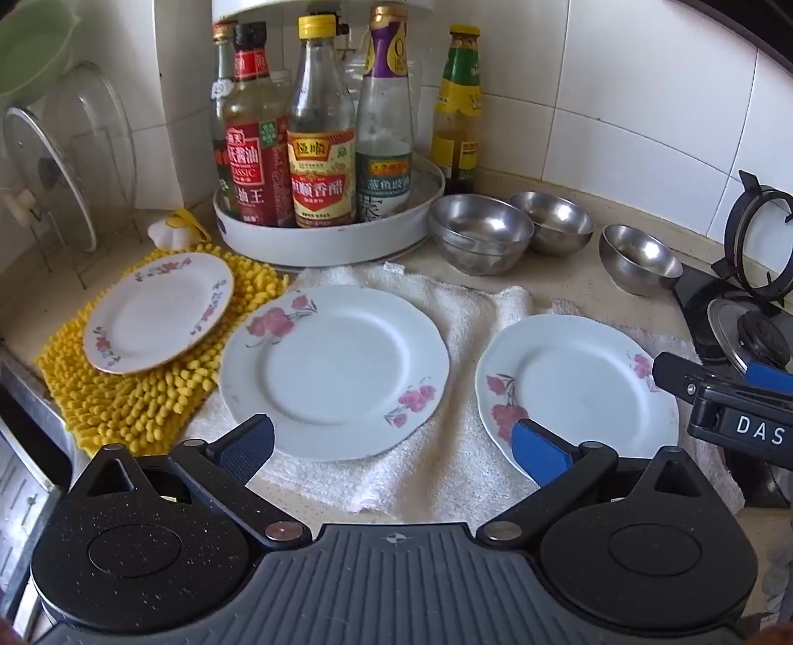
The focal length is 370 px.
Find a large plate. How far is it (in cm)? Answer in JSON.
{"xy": [345, 366], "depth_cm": 27.5}
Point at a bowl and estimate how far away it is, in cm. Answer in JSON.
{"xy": [475, 227], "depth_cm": 38.2}
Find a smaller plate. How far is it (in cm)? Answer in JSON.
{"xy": [161, 310], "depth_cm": 30.3}
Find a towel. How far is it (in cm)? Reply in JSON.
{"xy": [447, 473], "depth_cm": 22.1}
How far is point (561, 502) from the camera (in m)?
0.067
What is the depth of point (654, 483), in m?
0.065
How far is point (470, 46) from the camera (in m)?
0.348
